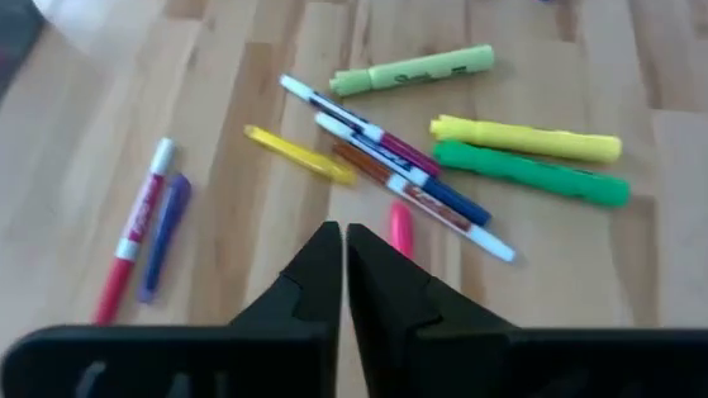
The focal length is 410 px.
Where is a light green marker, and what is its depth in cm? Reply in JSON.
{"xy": [474, 60], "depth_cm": 30.3}
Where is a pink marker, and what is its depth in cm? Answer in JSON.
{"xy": [400, 213], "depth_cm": 26.9}
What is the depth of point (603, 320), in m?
0.24
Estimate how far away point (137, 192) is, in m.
0.29
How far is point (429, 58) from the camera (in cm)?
30.5
